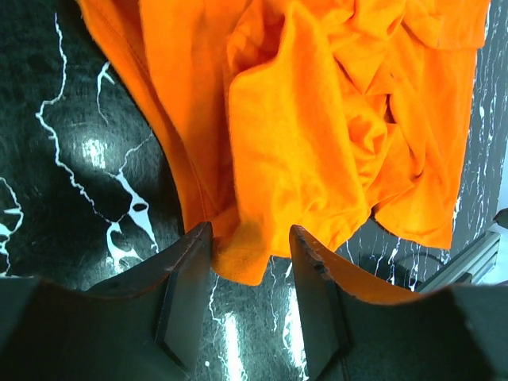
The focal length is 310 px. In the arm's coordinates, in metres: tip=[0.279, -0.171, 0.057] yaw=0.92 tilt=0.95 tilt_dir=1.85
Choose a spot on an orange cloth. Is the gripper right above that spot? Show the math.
Orange cloth: at (313, 114)
Where the gripper would land: (235, 227)
Error right in the picture ≈ 0.052 m
Error up in the picture ≈ 0.061 m
Picture right, in the arm's axes = (cos(yaw), sin(yaw)) = (cos(0.92), sin(0.92)) = (0.606, 0.796)
Picture up, in the arm's axes = (-sin(yaw), cos(yaw)) = (-0.796, 0.606)
Move = error right * picture right + error up * picture up = 0.052 * (0.606, 0.796) + 0.061 * (-0.796, 0.606) = (-0.017, 0.078) m
New position = tip + move = (0.279, -0.171) + (-0.017, 0.078) = (0.262, -0.093) m
Length of the move = sqrt((-0.017)^2 + 0.078^2) = 0.080 m
Lined up (within 0.02 m)? 0.080 >= 0.02, so no
